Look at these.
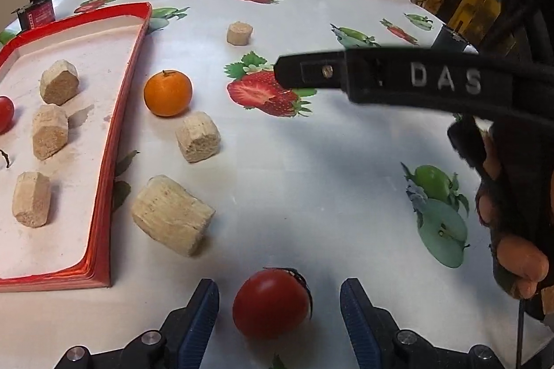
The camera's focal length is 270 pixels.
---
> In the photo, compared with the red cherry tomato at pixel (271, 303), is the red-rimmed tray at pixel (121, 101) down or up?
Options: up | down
up
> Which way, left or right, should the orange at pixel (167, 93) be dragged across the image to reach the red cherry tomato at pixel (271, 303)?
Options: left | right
right
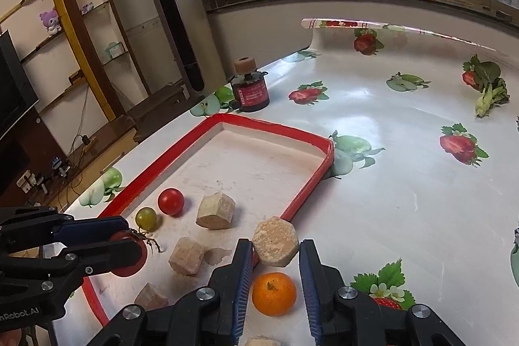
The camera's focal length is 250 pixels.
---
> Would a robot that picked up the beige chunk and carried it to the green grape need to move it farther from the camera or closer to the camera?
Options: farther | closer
farther
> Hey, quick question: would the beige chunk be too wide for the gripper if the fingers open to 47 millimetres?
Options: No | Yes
No
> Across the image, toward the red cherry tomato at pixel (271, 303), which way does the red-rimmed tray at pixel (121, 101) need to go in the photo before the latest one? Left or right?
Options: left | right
right
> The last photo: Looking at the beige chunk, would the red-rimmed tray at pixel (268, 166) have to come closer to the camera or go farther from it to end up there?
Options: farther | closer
closer
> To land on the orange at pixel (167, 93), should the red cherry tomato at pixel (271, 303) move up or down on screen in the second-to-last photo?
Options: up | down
up
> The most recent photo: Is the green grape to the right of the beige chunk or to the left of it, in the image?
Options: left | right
left
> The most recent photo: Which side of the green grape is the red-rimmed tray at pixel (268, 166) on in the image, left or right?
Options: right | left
right
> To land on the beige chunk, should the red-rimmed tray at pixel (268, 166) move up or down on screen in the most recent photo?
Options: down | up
down
